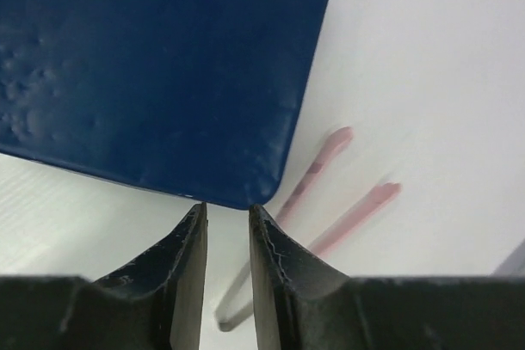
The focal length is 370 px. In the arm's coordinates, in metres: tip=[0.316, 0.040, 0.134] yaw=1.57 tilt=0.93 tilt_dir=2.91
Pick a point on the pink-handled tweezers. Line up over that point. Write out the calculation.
Pink-handled tweezers: at (386, 191)
Where the gripper would land: (193, 199)
Gap right in the picture ≈ 0.178 m
Gap up in the picture ≈ -0.001 m
Picture right, in the arm's axes = (cos(yaw), sin(yaw)) = (cos(1.57), sin(1.57)) = (0.001, 1.000)
Picture up, in the arm's axes = (-sin(yaw), cos(yaw)) = (-1.000, 0.001)
Move = gap right × picture right + gap up × picture up = 0.178 × (0.001, 1.000) + (-0.001) × (-1.000, 0.001) = (0.001, 0.178) m
New position = tip + move = (0.316, 0.040) + (0.001, 0.178) = (0.317, 0.218) m
Length of the move = √(0.001² + 0.178²) = 0.178 m
Lined up already (within 0.02 m)? 0.178 ≥ 0.02, so no
